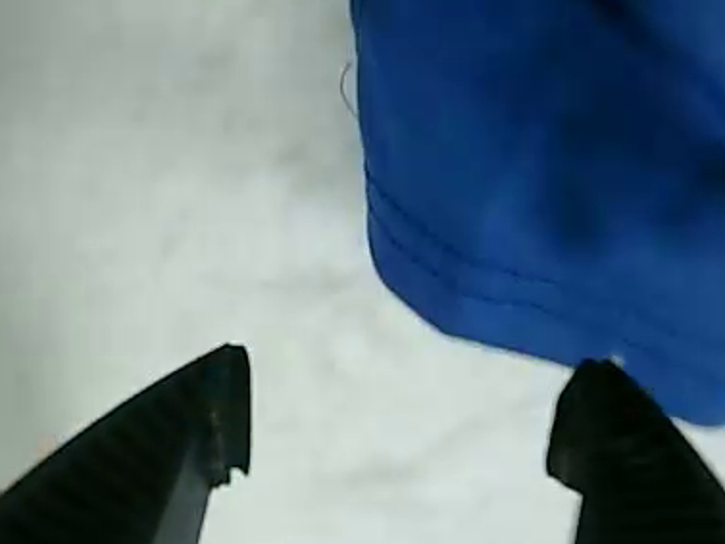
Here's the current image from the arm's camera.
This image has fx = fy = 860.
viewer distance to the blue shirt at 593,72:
16 cm
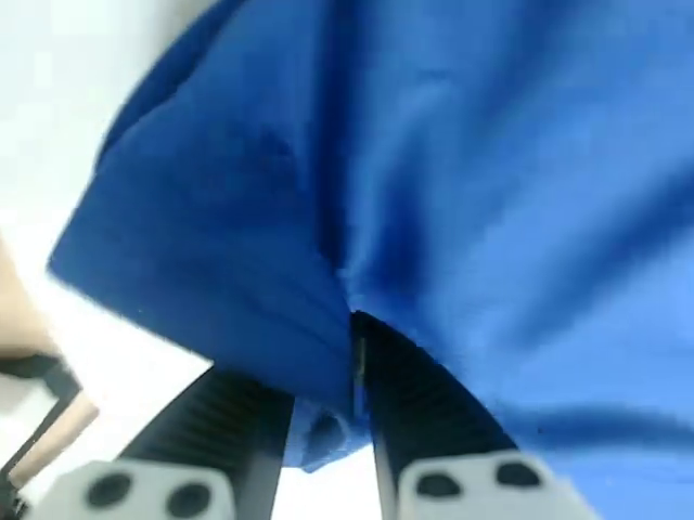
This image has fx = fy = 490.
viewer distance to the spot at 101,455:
17 cm
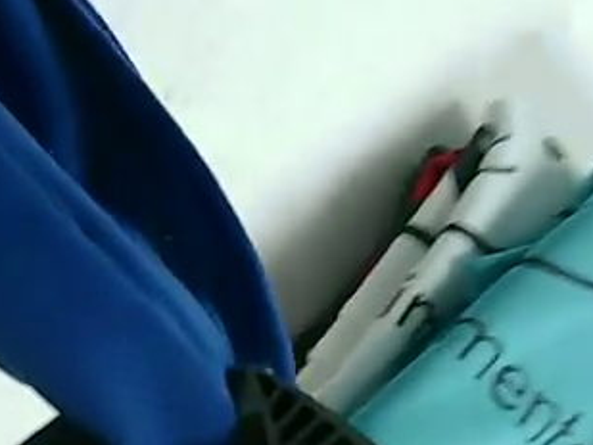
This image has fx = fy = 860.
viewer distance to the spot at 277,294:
29 cm
